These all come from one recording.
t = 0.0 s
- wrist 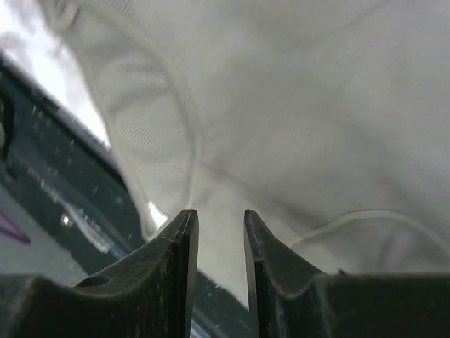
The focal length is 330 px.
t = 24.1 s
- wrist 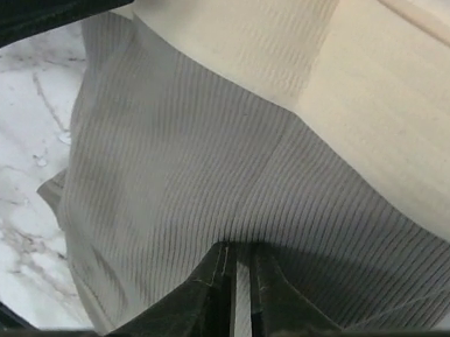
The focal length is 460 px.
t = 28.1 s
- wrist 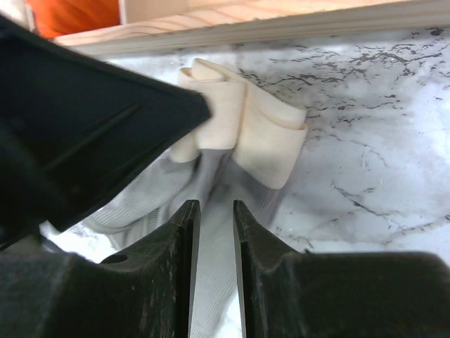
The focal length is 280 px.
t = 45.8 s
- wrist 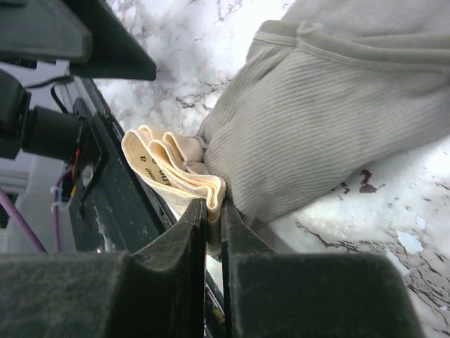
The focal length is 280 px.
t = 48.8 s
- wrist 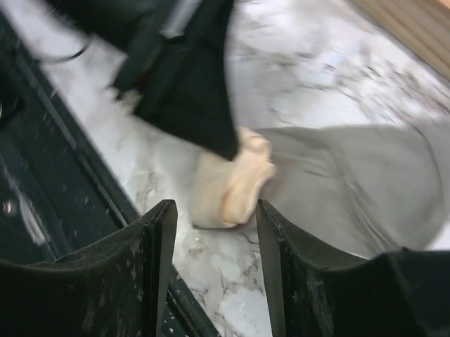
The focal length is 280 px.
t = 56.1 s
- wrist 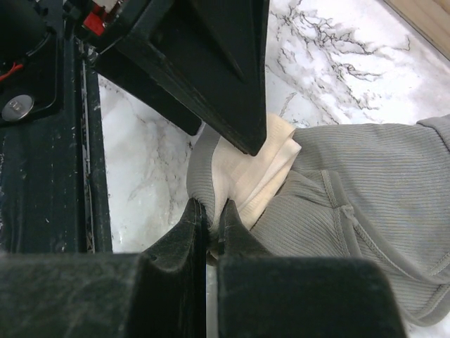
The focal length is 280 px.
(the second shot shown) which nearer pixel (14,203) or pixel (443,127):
Pixel (443,127).
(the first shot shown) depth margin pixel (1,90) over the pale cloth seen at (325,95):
14.1cm.
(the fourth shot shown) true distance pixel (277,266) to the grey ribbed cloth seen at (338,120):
8.9cm.
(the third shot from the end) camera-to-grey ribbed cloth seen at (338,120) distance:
10.8cm.
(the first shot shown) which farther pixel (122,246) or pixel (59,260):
Pixel (59,260).
